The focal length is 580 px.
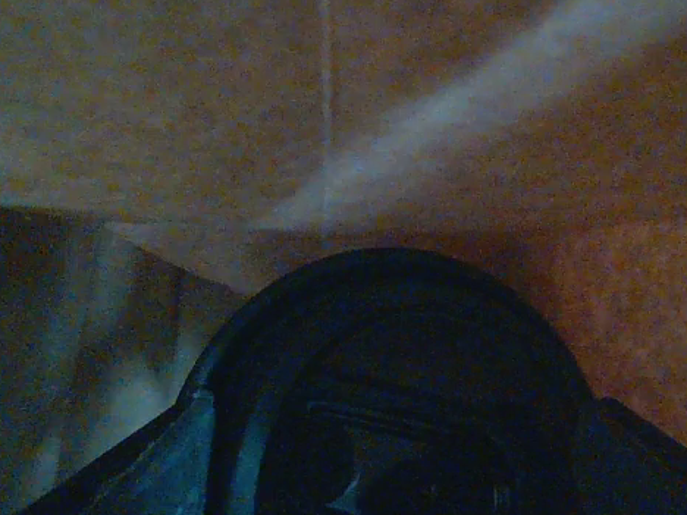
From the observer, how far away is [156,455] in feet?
0.26

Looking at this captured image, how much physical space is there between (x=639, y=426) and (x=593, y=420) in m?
0.01

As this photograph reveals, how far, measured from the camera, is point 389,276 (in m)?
0.12

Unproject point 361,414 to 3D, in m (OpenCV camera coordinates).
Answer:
(0.004, 0.031, 0.117)

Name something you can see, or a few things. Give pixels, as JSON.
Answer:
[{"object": "takeout coffee", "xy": [397, 388]}]

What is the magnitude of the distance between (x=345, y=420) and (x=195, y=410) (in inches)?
1.32

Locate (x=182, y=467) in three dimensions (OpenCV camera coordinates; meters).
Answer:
(-0.024, 0.031, 0.089)

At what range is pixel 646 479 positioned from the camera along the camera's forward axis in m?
0.07

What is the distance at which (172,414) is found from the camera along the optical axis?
9.0 centimetres

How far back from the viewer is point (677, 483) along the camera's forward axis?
0.07 metres

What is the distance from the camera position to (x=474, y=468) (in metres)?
0.12

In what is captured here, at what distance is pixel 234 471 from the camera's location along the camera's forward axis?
0.340 ft

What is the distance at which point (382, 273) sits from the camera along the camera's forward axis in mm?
120
